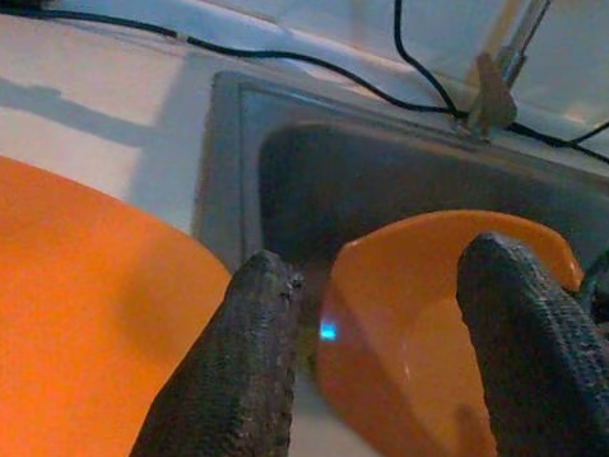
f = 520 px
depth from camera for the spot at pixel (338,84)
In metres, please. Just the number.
0.510
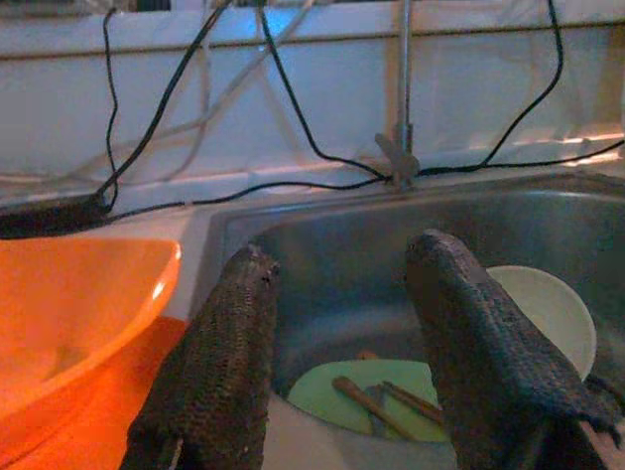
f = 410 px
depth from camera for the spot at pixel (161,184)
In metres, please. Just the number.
0.540
